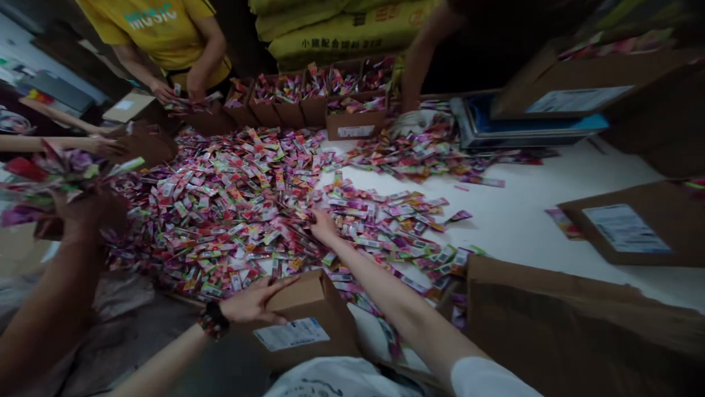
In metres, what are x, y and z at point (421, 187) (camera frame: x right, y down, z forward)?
(0.217, -0.050, 0.730)

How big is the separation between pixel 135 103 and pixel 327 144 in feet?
3.28

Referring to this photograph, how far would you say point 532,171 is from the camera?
2.720ft

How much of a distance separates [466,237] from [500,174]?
0.31 m

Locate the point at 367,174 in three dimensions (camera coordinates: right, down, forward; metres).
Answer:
(0.046, -0.118, 0.731)

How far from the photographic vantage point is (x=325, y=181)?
69.4 centimetres

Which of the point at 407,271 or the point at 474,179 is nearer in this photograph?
the point at 407,271

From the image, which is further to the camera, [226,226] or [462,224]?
[462,224]

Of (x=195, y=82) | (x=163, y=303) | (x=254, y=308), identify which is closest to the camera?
(x=254, y=308)

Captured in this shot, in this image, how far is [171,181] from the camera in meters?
0.47

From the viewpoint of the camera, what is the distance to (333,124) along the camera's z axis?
0.69m

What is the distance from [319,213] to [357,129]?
19.12 inches

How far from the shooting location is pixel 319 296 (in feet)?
1.06

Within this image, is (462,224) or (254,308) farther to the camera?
(462,224)

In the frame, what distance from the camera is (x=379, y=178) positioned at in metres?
0.73

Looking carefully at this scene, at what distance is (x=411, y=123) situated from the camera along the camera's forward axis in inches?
29.53

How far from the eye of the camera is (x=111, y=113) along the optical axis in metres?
0.54

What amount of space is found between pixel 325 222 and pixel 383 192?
1.044 ft

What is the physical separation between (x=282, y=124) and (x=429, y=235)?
31.57 inches

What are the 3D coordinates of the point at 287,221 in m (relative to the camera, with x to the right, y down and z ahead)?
(-0.173, 0.082, 0.461)

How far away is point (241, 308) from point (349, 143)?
766mm

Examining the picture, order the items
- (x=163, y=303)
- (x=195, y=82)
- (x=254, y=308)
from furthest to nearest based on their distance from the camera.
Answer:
1. (x=195, y=82)
2. (x=163, y=303)
3. (x=254, y=308)

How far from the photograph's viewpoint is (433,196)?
72.0 cm
